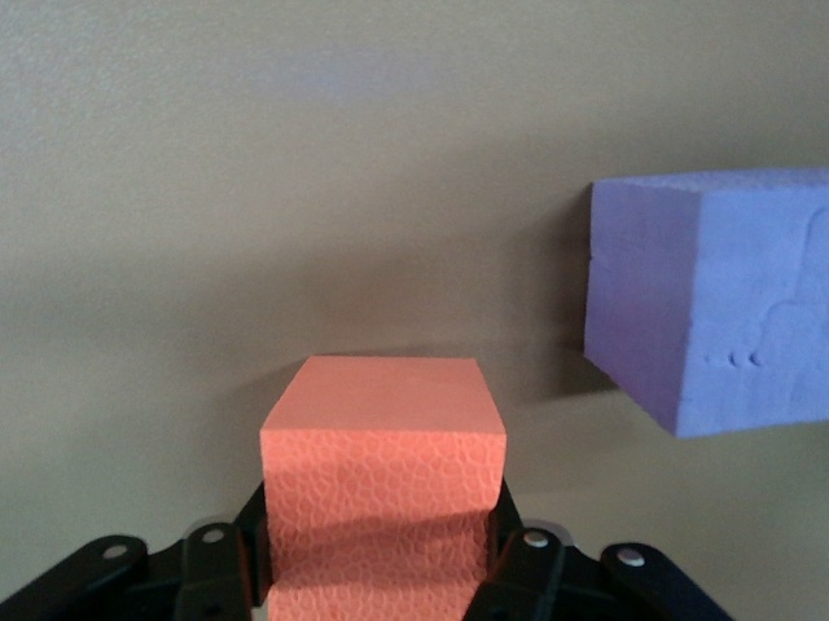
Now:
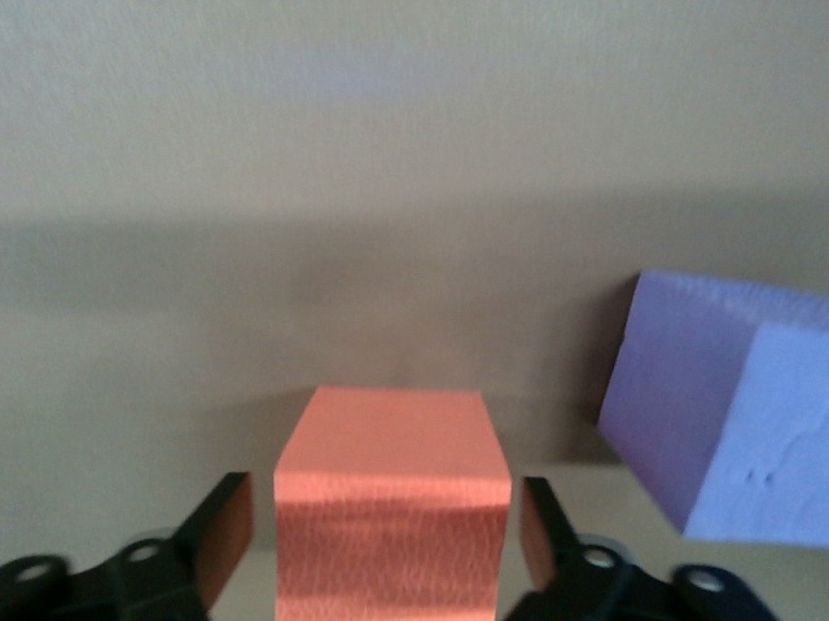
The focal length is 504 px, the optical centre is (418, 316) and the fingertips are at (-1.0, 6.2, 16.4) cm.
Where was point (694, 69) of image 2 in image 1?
out of view
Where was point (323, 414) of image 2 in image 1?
[312, 380]
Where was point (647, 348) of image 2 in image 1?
[612, 258]
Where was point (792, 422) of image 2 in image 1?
[763, 291]
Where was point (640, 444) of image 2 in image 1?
[622, 355]
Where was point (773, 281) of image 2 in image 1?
[734, 165]
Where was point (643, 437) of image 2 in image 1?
[623, 348]
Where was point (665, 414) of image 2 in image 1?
[638, 317]
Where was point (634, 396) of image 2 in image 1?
[609, 310]
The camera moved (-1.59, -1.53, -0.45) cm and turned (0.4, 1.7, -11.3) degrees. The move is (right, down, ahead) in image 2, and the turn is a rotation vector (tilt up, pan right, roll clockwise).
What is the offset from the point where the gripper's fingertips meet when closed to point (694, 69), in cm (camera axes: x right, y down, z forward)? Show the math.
In image 1: out of view, so can't triangulate
Depth ≈ 14.4 cm
Right of the camera ≈ 8.0 cm
Down from the camera ≈ -7.2 cm
From the fingertips = (right, down, depth) − fingertips = (8.0, -7.2, 14.4) − (-1.0, 6.2, 16.4) = (9.0, -13.4, -2.0) cm
Is that point where the fingertips would close? no
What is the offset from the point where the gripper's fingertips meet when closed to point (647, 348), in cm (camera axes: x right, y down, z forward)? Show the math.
In image 1: (612, 258)
Lens distortion: small
Corrected for the turn = (612, 258) rotated by (-0.4, -1.7, 11.3) degrees = (602, 299)
Disparity in y = 299 − 348 = -49 px
Pixels from centre = 299 − 316 = -17 px
Depth = (focal length × move down − pixels from centre × move ahead) / disparity = (504 × (-1.53) − (-17) × (-0.45)) / (-49) = (-771.12 − 7.65) / (-49) = -778.77 / (-49) = 15.9 cm
Right of the camera = (x − centre x) × depth / focal length = (647 − 418) × 15.9 / 504 = 7.2 cm
Down from the camera = (y − centre y) × depth / focal length = (348 − 316) × 15.9 / 504 = 1.0 cm
From the fingertips = (right, down, depth) − fingertips = (7.2, 1.0, 15.9) − (-1.0, 6.2, 16.4) = (8.2, -5.2, -0.5) cm
Is that point where the fingertips would close? no
